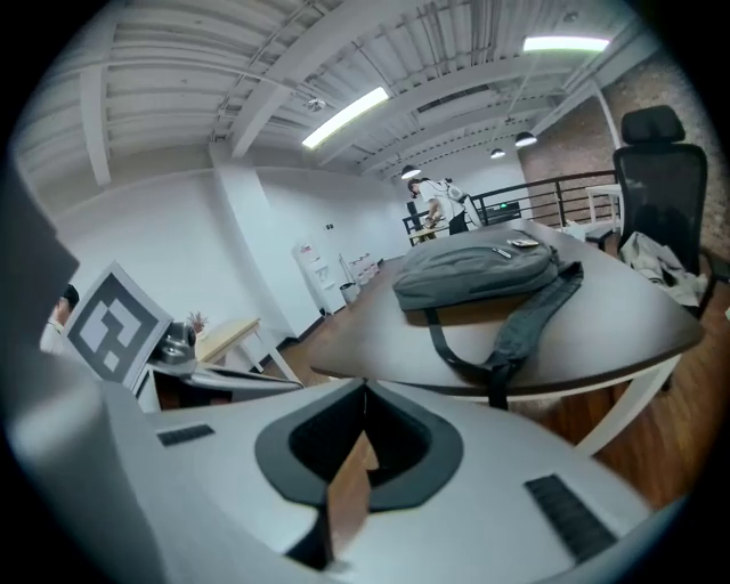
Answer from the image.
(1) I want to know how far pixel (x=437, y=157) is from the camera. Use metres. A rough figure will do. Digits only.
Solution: 4.2
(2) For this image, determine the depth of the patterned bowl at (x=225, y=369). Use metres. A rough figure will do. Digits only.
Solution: Patterned bowl not visible
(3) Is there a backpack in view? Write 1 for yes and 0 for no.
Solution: 1
